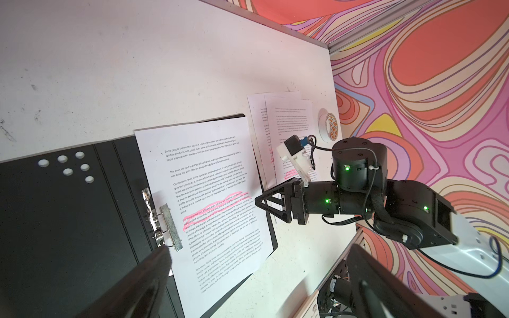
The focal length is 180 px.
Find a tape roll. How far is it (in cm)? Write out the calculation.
Pixel: (327, 122)
Edge pixels: (326, 114), (330, 140)
Apparent size = sqrt((330 - 326)**2 + (140 - 114)**2) = 26 px
Real size ~ 8.4 cm
Depth = focal length * real size / apparent size = 180 * 8.4 / 26 = 58.2 cm
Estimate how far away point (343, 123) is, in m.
0.767
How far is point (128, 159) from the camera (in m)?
0.248
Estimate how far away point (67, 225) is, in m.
0.206
